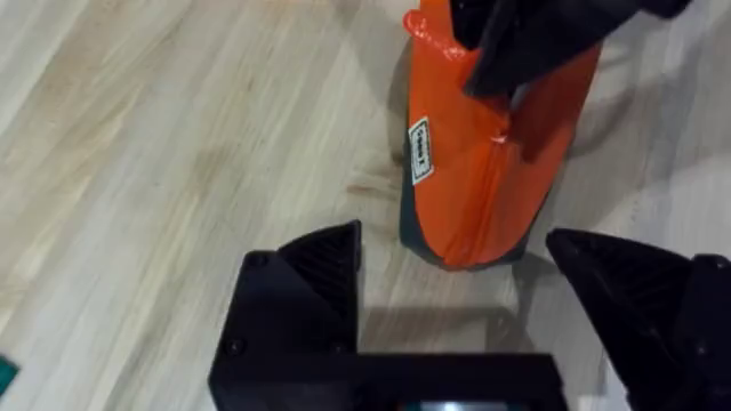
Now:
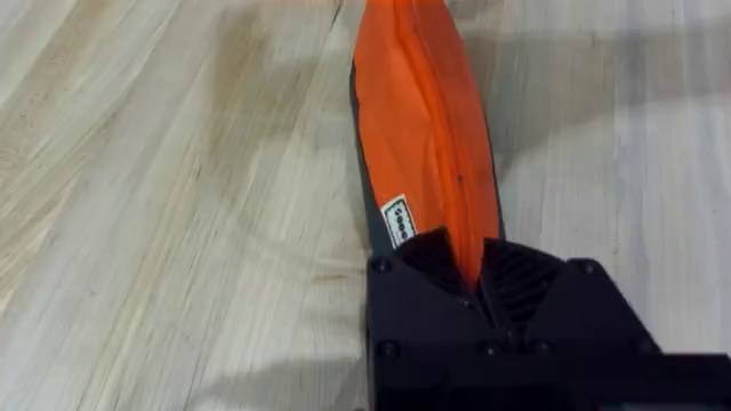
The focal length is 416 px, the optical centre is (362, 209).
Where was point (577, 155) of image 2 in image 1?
[622, 92]
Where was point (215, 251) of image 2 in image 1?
[261, 157]
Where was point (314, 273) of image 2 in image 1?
[347, 183]
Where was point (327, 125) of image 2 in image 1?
[372, 46]
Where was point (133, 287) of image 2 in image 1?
[189, 181]
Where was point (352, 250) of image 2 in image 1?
[383, 166]
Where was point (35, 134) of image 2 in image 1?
[109, 40]
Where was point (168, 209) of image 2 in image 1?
[221, 116]
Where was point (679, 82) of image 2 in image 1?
out of view
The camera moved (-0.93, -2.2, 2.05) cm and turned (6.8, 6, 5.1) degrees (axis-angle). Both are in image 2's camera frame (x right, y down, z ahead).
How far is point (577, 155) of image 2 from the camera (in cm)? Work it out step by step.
Match in image 1: (622, 92)
Lens distortion: small
With the camera's turn undone = (622, 92) rotated by (-6.8, -6, -5.1) degrees = (551, 130)
Disparity in x = 551 − 577 = -26 px
Pixels from centre = 551 − 362 = 189 px
Depth = (focal length × move right − pixels from centre × move ahead) ÷ disparity = (416 × (-0.93) − 189 × 2.05) ÷ (-26) = (-386.88 − 387.45) ÷ (-26) = -774.33 ÷ (-26) = 29.8 cm
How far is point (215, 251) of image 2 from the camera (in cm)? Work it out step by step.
Match in image 1: (261, 157)
Lens distortion: small
With the camera's turn undone = (261, 157) rotated by (-6.8, -6, -5.1) degrees = (212, 217)
Disparity in y = 217 − 251 = -34 px
Pixels from centre = 217 − 209 = 8 px
Depth = (focal length × move down − pixels from centre × move ahead) ÷ disparity = (416 × (-2.2) − 8 × 2.05) ÷ (-34) = (-915.2 − 16.4) ÷ (-34) = -931.6 ÷ (-34) = 27.4 cm
